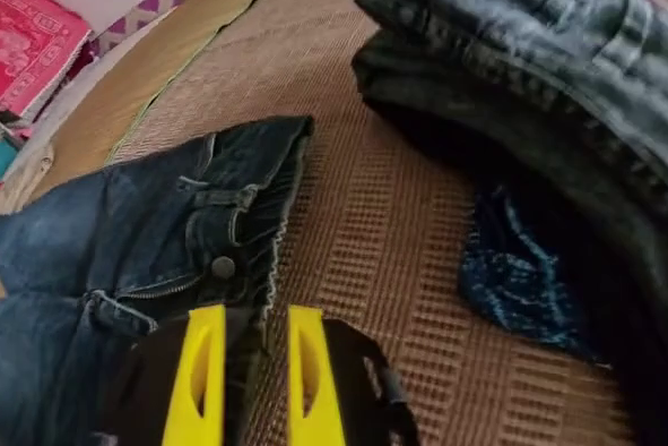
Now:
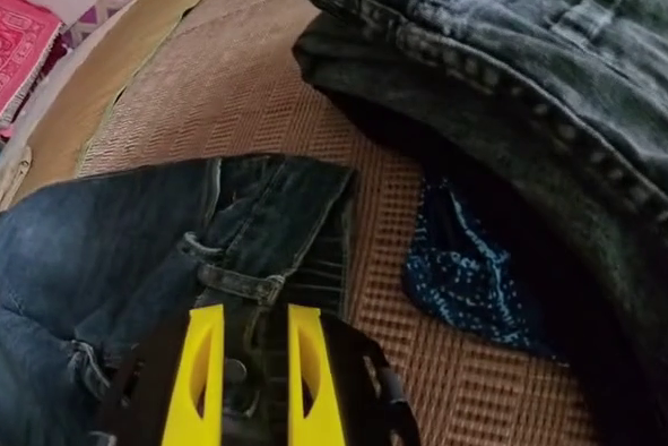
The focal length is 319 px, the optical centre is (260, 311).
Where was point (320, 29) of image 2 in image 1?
[382, 44]
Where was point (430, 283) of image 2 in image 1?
[486, 284]
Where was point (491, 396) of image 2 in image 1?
[540, 396]
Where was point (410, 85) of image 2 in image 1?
[470, 99]
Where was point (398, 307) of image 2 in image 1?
[450, 309]
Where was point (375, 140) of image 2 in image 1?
[423, 154]
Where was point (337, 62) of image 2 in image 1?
[396, 76]
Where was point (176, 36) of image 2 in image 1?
[212, 49]
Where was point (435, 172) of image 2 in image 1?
[487, 182]
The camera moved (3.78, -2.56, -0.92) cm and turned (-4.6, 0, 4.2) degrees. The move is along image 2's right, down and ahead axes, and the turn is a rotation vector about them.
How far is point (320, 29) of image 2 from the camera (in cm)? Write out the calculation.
In image 1: (382, 44)
Lens distortion: too large to triangulate
Depth ≈ 19.9 cm
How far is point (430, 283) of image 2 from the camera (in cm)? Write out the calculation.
In image 1: (486, 284)
Lens distortion: too large to triangulate
Depth ≈ 18.7 cm
